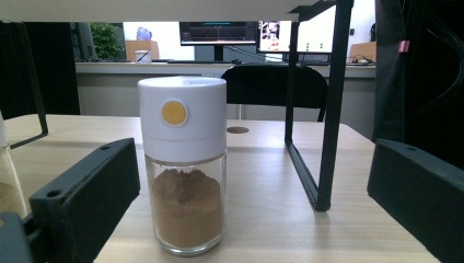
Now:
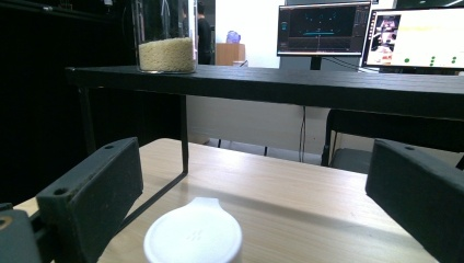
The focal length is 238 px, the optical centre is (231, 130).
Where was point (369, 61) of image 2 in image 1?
[262, 48]
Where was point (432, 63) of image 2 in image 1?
[307, 48]
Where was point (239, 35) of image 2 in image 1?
[149, 32]
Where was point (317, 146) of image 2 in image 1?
hidden
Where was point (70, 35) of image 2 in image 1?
out of view
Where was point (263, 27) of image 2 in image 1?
[174, 24]
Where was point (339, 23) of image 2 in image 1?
hidden
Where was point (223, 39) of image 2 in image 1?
[133, 37]
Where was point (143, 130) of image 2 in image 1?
hidden
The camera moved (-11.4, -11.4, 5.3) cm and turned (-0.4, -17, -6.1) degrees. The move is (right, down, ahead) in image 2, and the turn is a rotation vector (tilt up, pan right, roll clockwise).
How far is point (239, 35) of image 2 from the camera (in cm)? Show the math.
Same point in image 1: (149, 32)
Lens distortion: small
Corrected for the turn = (149, 32) rotated by (0.4, 17, 6.1) degrees = (233, 31)
Shift in x = 233 - 239 = -6 px, too small to triangulate
Estimated depth ≈ 449.1 cm
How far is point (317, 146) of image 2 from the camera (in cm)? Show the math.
Same point in image 1: hidden, so can't triangulate
Estimated depth ≈ 154.6 cm
